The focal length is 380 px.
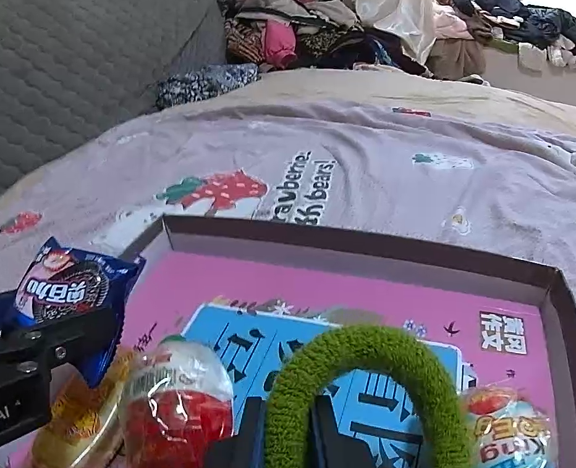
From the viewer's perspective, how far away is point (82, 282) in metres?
0.156

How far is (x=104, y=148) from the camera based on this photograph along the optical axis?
60.5cm

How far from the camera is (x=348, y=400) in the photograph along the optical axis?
0.570ft

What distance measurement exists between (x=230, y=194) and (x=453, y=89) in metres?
0.930

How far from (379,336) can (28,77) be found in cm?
90.7

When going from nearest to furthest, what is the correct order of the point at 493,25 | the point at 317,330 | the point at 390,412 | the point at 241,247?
the point at 390,412, the point at 317,330, the point at 241,247, the point at 493,25

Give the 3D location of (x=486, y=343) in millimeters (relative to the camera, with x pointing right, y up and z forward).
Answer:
(117, -59, 193)

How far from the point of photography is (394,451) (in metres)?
0.148

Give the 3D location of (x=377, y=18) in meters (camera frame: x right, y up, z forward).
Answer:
(0.473, 1.210, 1.801)

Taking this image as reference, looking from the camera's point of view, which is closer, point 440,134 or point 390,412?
point 390,412

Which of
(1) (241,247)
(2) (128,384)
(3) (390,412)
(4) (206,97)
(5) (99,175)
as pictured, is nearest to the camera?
(2) (128,384)

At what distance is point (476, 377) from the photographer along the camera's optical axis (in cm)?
17.6

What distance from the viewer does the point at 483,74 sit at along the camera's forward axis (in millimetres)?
2072

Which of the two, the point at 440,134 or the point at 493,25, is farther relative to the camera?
the point at 493,25

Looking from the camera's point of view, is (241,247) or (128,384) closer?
(128,384)

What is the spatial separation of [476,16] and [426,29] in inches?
21.16

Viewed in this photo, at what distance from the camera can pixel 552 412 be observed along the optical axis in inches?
5.79

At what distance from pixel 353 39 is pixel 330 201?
1.476m

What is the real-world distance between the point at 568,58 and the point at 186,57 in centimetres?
226.5

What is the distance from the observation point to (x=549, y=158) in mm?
445

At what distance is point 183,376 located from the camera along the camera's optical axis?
5.46 inches

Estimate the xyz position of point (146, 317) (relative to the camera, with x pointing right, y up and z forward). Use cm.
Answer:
(-9.6, -5.3, 23.8)

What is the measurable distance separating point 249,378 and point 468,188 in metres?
0.300
